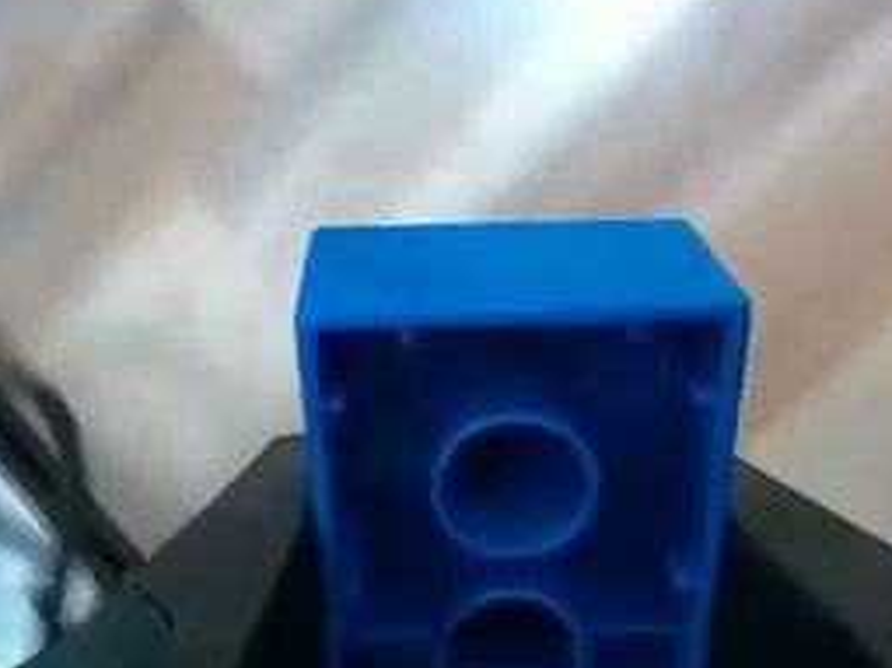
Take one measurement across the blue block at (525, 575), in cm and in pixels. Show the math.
True size ≈ 2.9 cm
Edge pixels: (323, 575), (715, 575)
Size in pixels = 715 - 323 = 392 px
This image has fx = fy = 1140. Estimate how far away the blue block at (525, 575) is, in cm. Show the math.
Depth = focal length · true size / size in pixels = 1140 · 2.9 / 392 = 8.4 cm
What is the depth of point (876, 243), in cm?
22.3
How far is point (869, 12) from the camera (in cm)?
21.8
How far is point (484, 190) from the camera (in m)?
0.24
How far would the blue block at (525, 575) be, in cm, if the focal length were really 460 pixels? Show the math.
Depth = focal length · true size / size in pixels = 460 · 2.9 / 392 = 3.4 cm
